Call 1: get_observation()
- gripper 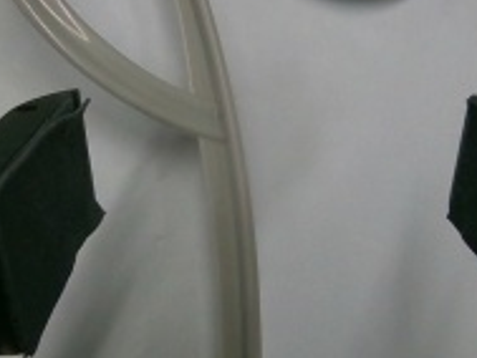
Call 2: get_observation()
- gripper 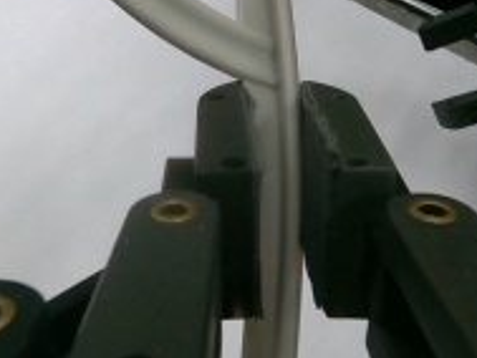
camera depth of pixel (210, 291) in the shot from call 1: 13.0 cm
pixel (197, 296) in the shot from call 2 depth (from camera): 6.2 cm
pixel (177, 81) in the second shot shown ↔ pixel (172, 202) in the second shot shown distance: 36.7 cm
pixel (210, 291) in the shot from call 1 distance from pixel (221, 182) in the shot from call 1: 2.6 cm
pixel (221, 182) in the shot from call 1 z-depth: 13.3 cm
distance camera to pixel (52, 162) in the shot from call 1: 8.6 cm
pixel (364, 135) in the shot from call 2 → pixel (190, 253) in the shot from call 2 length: 4.0 cm
